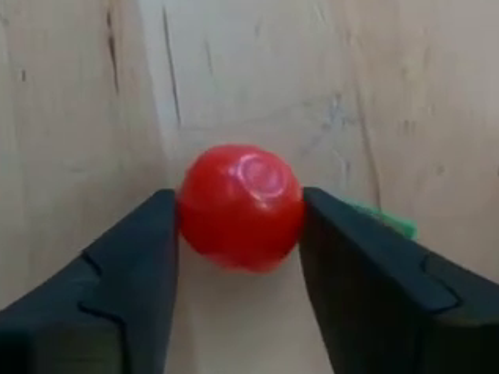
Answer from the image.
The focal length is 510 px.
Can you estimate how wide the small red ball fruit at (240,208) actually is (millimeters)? 24
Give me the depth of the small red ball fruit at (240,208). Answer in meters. 0.094
